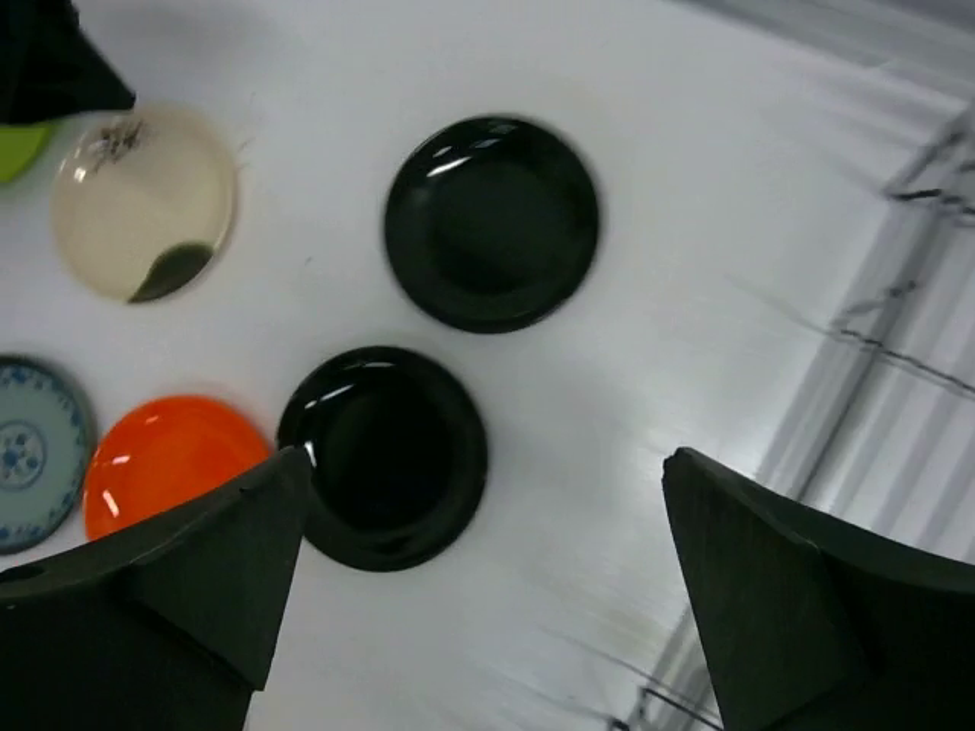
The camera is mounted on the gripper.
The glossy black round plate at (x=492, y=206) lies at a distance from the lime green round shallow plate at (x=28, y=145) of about 37.2 cm.
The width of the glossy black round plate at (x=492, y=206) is 14.3 cm.
